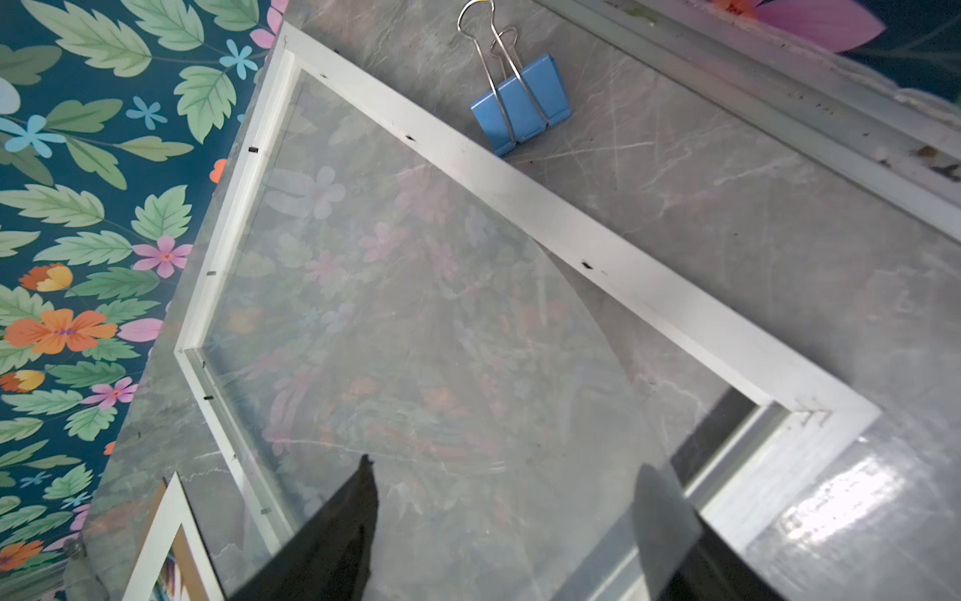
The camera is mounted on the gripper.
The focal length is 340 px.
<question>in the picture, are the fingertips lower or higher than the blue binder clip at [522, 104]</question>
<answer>Lower.</answer>
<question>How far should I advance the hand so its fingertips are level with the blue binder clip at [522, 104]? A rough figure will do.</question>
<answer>15 centimeters.</answer>
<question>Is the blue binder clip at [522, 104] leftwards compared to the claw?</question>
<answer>No.</answer>
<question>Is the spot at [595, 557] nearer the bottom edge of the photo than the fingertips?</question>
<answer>Yes.</answer>
